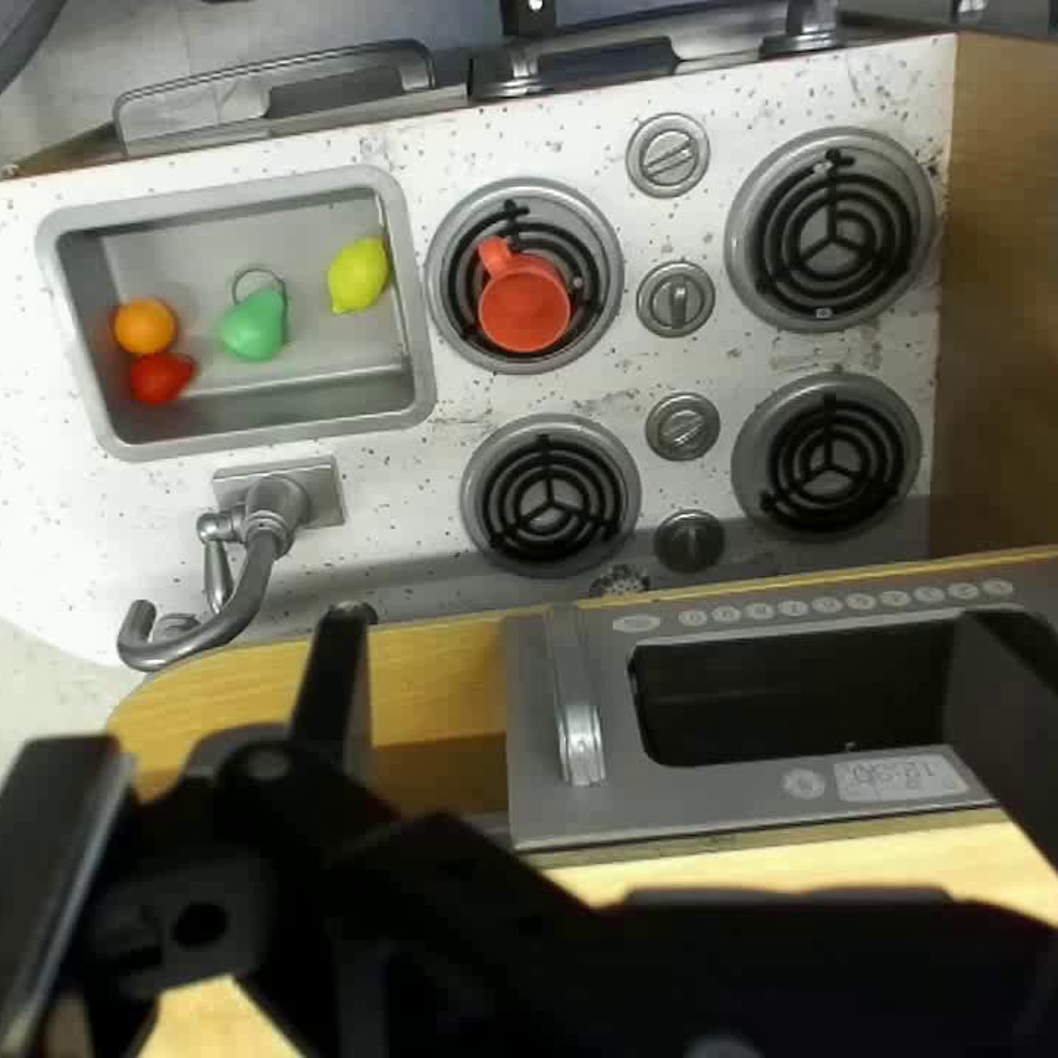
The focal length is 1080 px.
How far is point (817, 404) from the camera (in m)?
0.752
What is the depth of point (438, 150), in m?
0.681
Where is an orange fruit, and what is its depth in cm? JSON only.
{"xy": [144, 326], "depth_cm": 76.2}
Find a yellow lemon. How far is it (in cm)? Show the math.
Location: (359, 275)
Edges: (358, 240), (358, 312)
Size in the image = 312 - 240 = 72 px
Real size ~ 4.9 cm
Distance from the camera = focal length * real size / size in the image = 1080 * 4.9 / 72 = 73.5 cm
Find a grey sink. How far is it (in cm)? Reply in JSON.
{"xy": [234, 440], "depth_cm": 77.3}
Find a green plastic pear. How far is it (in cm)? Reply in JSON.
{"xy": [256, 324], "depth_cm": 75.9}
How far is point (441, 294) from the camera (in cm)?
71.1
